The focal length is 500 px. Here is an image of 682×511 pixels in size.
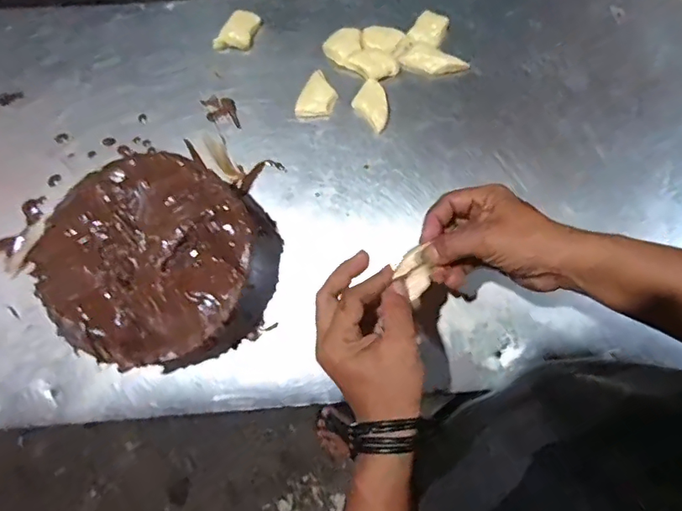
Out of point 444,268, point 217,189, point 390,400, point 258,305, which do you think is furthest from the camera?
point 258,305

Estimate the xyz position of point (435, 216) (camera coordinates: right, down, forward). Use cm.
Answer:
(7.9, -3.3, 40.1)

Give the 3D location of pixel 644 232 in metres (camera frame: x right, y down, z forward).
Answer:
(0.309, -0.024, 0.477)

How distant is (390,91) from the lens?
0.530 m

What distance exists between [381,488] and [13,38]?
0.608m

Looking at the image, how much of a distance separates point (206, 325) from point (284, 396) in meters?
0.112

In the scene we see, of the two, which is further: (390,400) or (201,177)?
(201,177)

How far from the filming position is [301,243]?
51.0 centimetres

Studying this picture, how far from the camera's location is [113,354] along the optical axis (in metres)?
0.442

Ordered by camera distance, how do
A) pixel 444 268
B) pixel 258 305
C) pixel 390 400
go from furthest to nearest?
1. pixel 258 305
2. pixel 444 268
3. pixel 390 400

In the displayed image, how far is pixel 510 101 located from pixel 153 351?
1.415 feet

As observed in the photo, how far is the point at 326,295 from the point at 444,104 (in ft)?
0.876

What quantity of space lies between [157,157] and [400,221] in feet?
0.783

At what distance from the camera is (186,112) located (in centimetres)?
54.7

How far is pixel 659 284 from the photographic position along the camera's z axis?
1.081ft

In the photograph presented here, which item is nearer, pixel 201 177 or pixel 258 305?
pixel 201 177

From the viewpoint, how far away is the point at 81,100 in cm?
55.8

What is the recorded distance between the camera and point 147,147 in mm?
539

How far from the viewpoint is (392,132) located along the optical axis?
520 mm

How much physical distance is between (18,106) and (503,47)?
1.750ft

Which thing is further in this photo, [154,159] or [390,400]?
[154,159]

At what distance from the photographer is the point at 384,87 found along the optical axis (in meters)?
0.530

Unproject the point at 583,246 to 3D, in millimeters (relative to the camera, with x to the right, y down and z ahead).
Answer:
(176, -7, 346)
